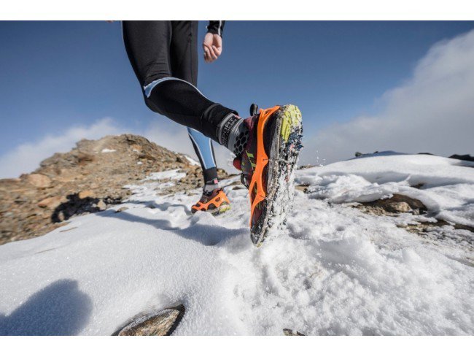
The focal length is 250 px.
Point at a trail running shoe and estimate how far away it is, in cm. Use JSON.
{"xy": [270, 166], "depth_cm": 46.8}
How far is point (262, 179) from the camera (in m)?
0.477
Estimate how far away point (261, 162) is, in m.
0.475
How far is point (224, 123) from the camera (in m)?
0.484
